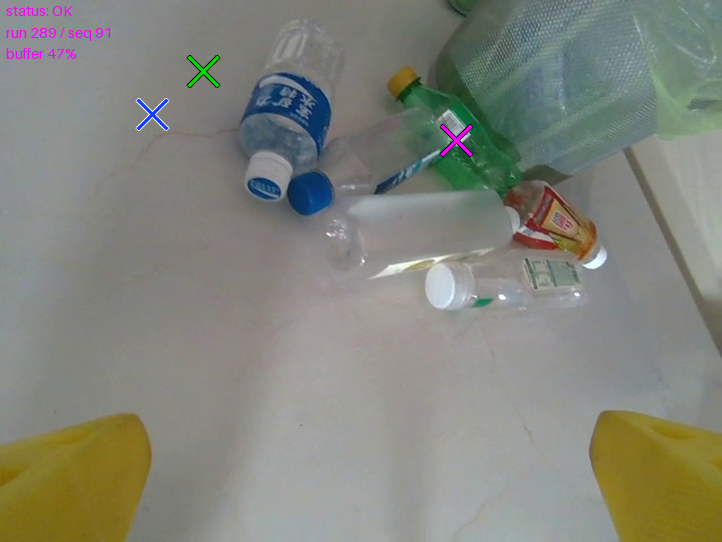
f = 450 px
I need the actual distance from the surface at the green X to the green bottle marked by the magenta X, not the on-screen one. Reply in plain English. Close to 229 millimeters.
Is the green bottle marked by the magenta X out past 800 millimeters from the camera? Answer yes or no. No.
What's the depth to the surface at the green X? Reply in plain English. Approximately 362 millimeters.
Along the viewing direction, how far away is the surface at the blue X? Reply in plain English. It's about 326 millimeters away.
